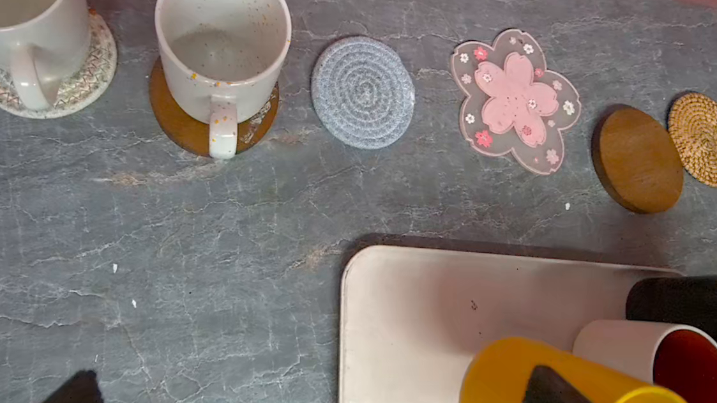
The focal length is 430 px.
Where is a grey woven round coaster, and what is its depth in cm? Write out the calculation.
Position in the image: (361, 80)
Opposite edges: (349, 38), (377, 148)
Apparent span = √((377 - 349)² + (148 - 38)²) = 114 px
Real span ≈ 10.6 cm
Depth = focal length · real span / apparent span = 430 · 10.6 / 114 = 40.0 cm
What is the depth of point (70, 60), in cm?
31.8
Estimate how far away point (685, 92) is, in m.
0.527
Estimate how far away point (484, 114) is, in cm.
44.5
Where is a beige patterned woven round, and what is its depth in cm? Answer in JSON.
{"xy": [701, 128], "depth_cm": 51.0}
